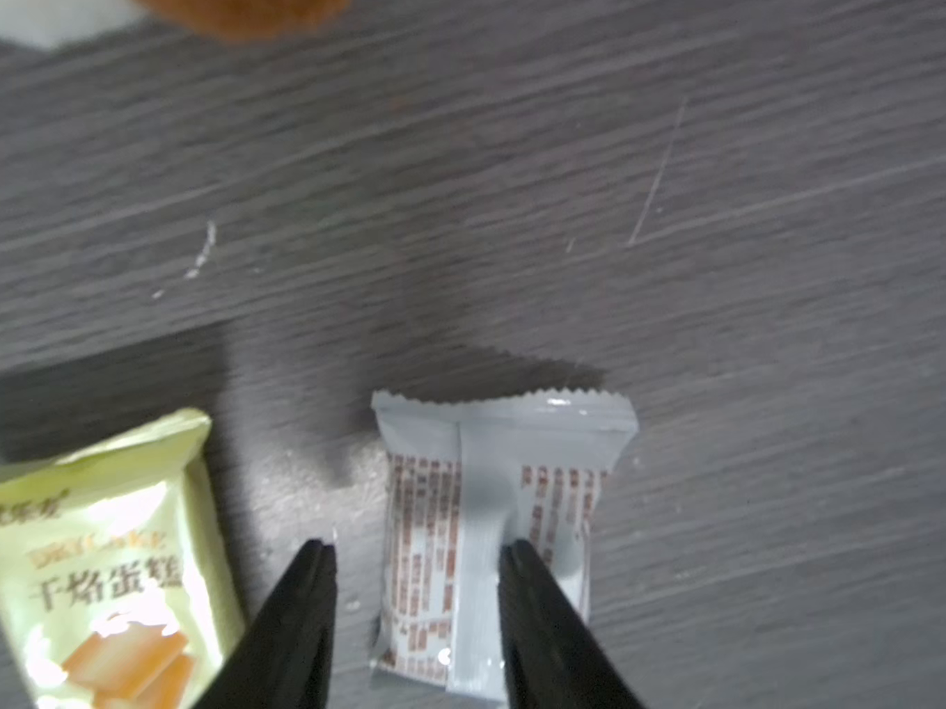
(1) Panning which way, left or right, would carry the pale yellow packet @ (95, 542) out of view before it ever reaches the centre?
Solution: right
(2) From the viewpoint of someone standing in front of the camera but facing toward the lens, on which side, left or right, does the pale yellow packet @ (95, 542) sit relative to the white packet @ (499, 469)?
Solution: right
